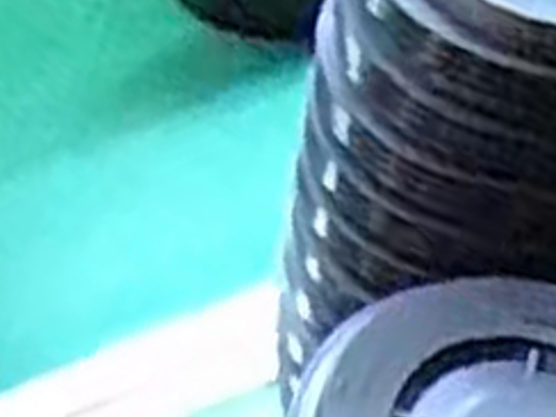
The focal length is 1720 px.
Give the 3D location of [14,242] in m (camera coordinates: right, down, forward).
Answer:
(-0.115, 0.015, 0.772)

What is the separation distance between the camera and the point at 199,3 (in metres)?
0.827

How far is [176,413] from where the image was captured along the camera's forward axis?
0.675 m

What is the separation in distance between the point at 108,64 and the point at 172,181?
6.2 centimetres

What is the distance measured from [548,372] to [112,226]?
1.142ft

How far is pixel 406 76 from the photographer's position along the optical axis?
526 mm

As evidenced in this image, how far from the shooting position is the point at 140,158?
81.2 centimetres

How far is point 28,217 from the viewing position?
0.779 m

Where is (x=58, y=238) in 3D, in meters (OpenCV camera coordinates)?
(-0.097, 0.014, 0.781)

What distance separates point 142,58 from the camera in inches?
32.43

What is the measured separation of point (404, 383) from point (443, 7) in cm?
11.1

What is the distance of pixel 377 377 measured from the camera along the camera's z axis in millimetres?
477

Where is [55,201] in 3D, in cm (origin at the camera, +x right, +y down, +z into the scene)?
(-9.9, -0.3, 78.9)

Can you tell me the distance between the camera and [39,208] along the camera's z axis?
2.572 ft

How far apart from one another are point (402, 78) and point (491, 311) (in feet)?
0.257

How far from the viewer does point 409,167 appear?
54.4 centimetres

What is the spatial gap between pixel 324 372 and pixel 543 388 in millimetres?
62
